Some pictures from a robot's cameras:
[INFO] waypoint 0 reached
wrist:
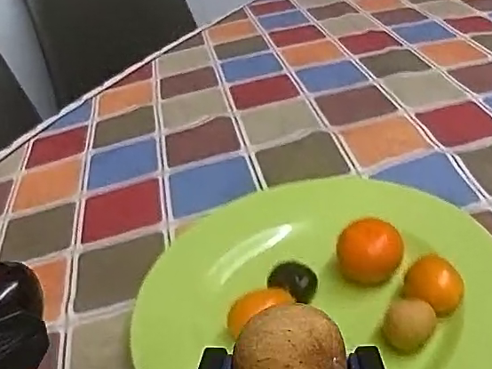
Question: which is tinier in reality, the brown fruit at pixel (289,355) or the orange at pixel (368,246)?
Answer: the brown fruit

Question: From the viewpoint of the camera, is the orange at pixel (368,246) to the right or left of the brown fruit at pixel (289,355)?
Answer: right

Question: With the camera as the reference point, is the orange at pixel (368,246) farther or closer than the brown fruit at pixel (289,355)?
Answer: farther

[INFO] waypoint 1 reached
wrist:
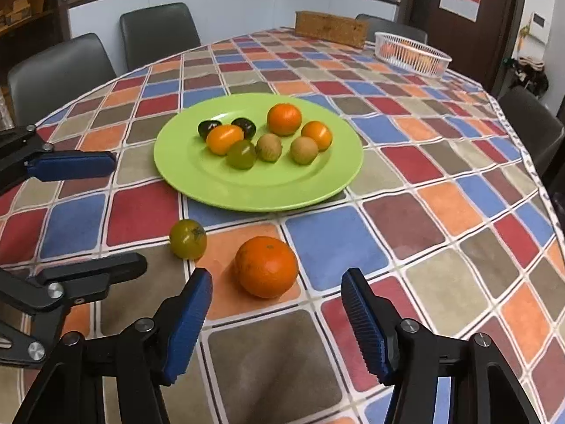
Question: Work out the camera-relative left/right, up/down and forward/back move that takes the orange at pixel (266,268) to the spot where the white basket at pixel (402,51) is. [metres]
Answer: 0.377 m to the right, then 0.478 m up, then 0.492 m forward

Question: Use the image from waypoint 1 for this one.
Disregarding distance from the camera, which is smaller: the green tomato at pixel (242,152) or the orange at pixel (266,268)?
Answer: the green tomato

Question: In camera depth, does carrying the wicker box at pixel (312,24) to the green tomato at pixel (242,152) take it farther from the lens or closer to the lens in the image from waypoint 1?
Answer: closer

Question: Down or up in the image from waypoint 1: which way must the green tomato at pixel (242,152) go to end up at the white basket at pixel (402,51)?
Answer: up

